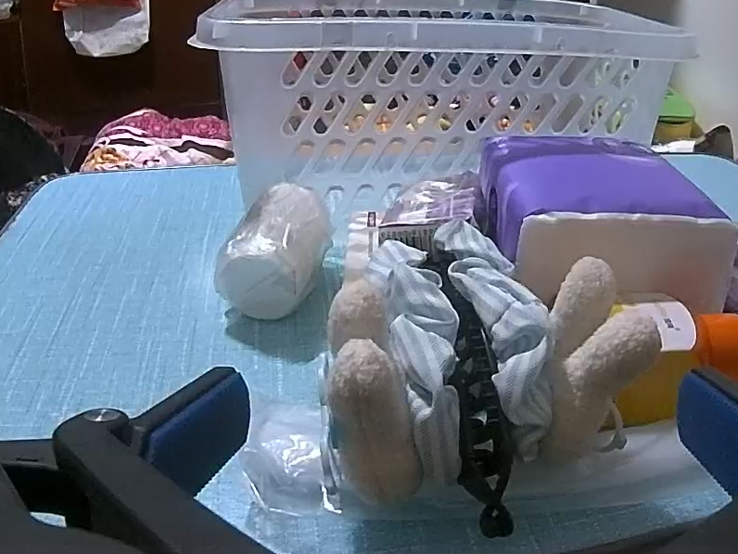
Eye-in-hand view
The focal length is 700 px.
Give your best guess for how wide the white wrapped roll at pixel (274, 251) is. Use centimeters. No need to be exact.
4 centimeters

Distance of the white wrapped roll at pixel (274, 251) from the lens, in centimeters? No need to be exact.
30 centimeters

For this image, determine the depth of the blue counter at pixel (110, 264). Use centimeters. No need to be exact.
35 centimeters

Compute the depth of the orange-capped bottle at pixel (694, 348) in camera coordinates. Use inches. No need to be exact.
10 inches

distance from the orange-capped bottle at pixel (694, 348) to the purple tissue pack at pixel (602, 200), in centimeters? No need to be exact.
7 centimeters

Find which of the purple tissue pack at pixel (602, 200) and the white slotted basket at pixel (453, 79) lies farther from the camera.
the white slotted basket

